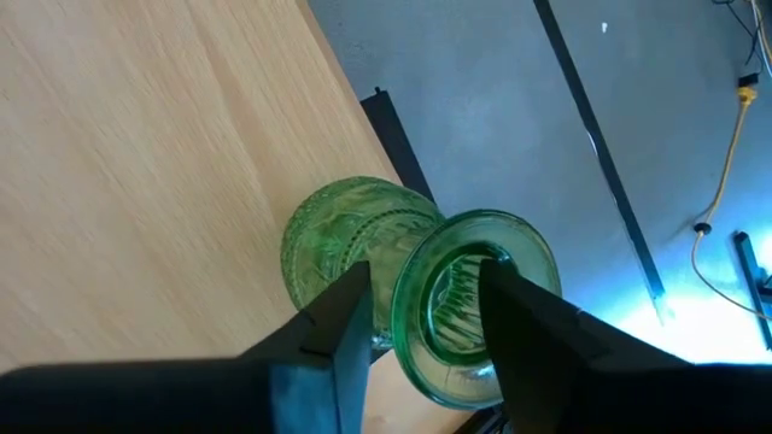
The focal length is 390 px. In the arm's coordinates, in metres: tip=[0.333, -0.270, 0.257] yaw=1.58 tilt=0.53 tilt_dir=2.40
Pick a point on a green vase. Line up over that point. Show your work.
Green vase: pixel (366, 221)
Spot straight below the gripper: (423, 283)
Error right in the image: about -0.004 m
Error up in the image: about 0.017 m
Image right, in the arm's axes = (cos(yaw), sin(yaw)) = (cos(1.58), sin(1.58)) = (-0.009, 1.000)
Image up, in the arm's axes = (-sin(yaw), cos(yaw)) = (-1.000, -0.009)
Move = error right * image right + error up * image up = -0.004 * (-0.009, 1.000) + 0.017 * (-1.000, -0.009) = (-0.017, -0.004) m
Goal = tip + move = (0.333, -0.270) + (-0.017, -0.004) = (0.316, -0.274) m
Distance to move = sqrt((-0.017)^2 + (-0.004)^2) = 0.017 m
Already lined up (within 0.02 m)? 0.017 < 0.02, so yes
